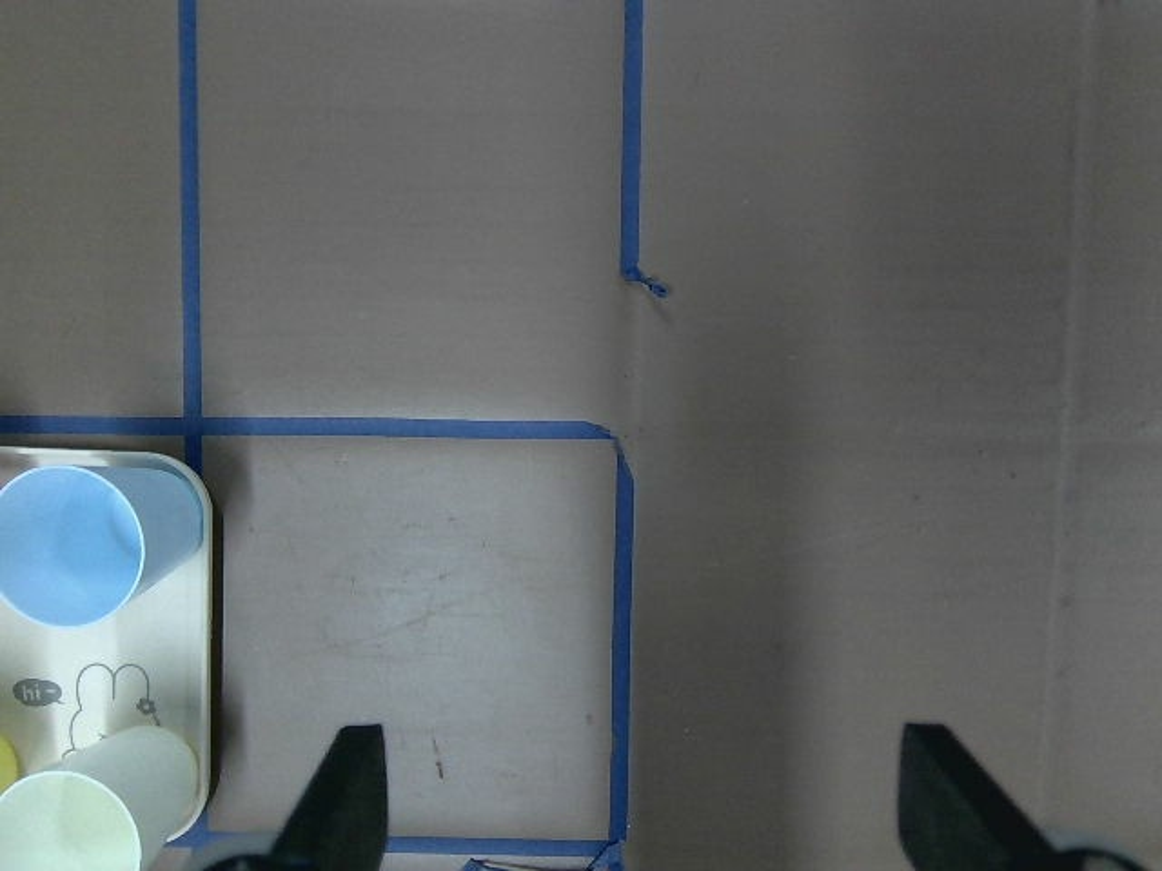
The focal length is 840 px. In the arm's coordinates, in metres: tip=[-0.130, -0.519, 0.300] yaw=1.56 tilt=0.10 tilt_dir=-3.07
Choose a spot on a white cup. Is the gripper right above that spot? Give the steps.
White cup: pixel (98, 812)
Where the gripper would land: (617, 532)
Offset right in the picture ≈ -0.289 m
Offset up in the picture ≈ -0.148 m
Picture right, in the arm's axes = (cos(yaw), sin(yaw)) = (cos(1.56), sin(1.56)) = (0.011, 1.000)
Picture up, in the arm's axes = (-sin(yaw), cos(yaw)) = (-1.000, 0.011)
Move = offset right * picture right + offset up * picture up = -0.289 * (0.011, 1.000) + (-0.148) * (-1.000, 0.011) = (0.145, -0.291) m
Target = tip + move = (-0.130, -0.519) + (0.145, -0.291) = (0.015, -0.810) m
Length of the move = sqrt(0.145^2 + (-0.291)^2) = 0.325 m
Lined up (within 0.02 m)? 0.325 >= 0.02, so no
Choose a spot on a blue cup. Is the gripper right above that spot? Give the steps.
Blue cup: pixel (91, 536)
Where the gripper would land: (617, 532)
Offset right in the picture ≈ -0.284 m
Offset up in the picture ≈ 0.006 m
Picture right, in the arm's axes = (cos(yaw), sin(yaw)) = (cos(1.56), sin(1.56)) = (0.011, 1.000)
Picture up, in the arm's axes = (-sin(yaw), cos(yaw)) = (-1.000, 0.011)
Move = offset right * picture right + offset up * picture up = -0.284 * (0.011, 1.000) + 0.006 * (-1.000, 0.011) = (-0.009, -0.284) m
Target = tip + move = (-0.130, -0.519) + (-0.009, -0.284) = (-0.139, -0.803) m
Length of the move = sqrt((-0.009)^2 + (-0.284)^2) = 0.284 m
Lined up (within 0.02 m)? 0.284 >= 0.02, so no
